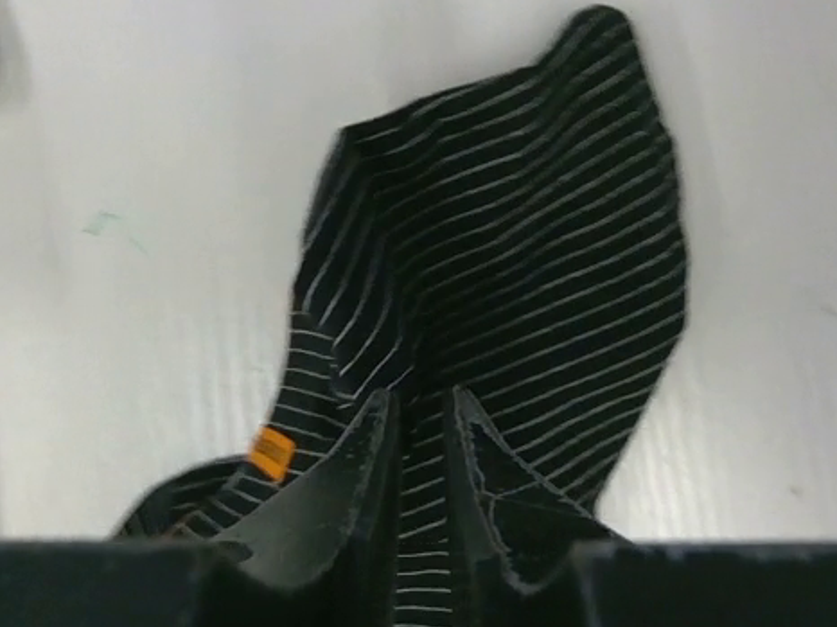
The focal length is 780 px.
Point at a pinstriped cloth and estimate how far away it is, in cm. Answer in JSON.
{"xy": [491, 277], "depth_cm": 20.7}
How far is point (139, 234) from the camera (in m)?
0.226
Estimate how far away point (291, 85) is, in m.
0.221
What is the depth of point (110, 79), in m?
0.225
